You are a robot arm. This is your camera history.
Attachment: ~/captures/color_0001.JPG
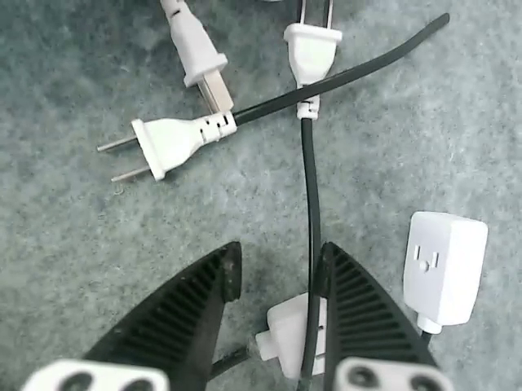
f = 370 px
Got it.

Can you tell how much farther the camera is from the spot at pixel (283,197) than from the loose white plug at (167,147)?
27 millimetres
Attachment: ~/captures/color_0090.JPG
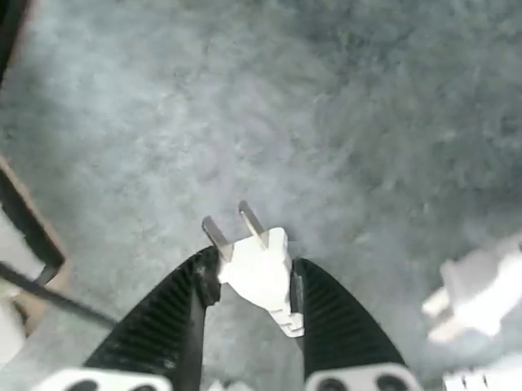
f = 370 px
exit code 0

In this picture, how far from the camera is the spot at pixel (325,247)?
128 millimetres
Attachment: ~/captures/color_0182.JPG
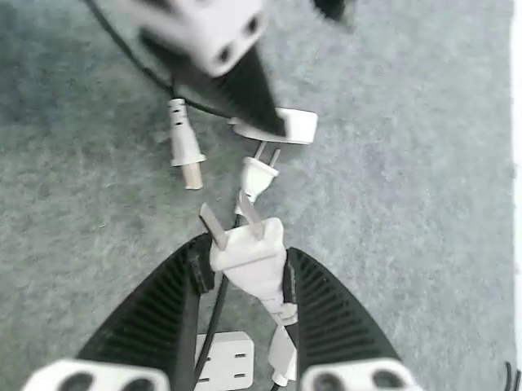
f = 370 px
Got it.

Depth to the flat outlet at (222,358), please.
218 millimetres
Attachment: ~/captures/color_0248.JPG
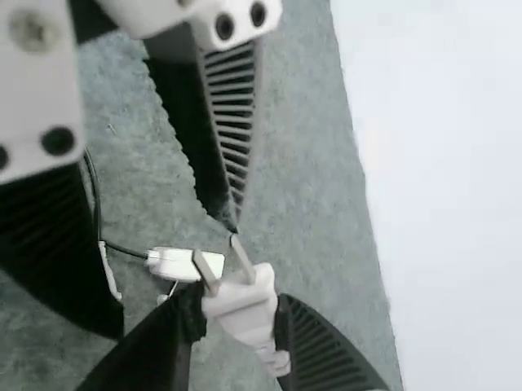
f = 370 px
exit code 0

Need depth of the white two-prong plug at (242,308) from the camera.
108 millimetres
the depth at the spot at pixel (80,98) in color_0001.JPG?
141 millimetres
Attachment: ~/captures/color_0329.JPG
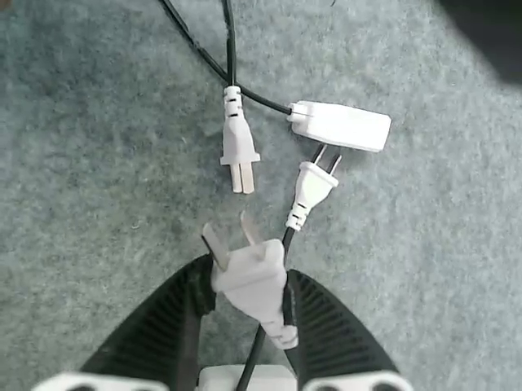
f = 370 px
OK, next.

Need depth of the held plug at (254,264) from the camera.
113 millimetres
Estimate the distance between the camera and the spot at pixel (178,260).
181 millimetres
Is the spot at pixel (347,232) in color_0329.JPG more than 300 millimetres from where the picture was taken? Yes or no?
no
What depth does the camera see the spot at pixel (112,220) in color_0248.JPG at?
218 millimetres
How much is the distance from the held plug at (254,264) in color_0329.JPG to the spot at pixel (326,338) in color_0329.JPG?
34 millimetres
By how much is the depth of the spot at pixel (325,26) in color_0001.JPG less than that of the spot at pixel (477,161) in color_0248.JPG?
277 millimetres
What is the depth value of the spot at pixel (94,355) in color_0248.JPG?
205 millimetres
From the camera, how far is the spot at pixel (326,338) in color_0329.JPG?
88 millimetres
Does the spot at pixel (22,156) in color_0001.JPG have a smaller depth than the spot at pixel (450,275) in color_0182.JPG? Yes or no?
yes
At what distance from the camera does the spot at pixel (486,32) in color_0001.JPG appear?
195 millimetres
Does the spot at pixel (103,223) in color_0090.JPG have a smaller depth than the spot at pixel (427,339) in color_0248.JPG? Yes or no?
yes
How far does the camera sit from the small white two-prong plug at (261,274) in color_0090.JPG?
118 millimetres
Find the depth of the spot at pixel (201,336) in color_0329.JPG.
191 millimetres
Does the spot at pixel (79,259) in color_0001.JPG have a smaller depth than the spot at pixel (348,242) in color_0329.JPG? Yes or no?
yes
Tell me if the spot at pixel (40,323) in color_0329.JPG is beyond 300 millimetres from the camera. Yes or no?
no
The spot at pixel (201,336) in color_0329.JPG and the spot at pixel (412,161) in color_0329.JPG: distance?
173 millimetres
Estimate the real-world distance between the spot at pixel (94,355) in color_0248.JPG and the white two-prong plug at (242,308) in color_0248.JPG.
144 millimetres
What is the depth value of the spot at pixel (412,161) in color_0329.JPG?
249 millimetres
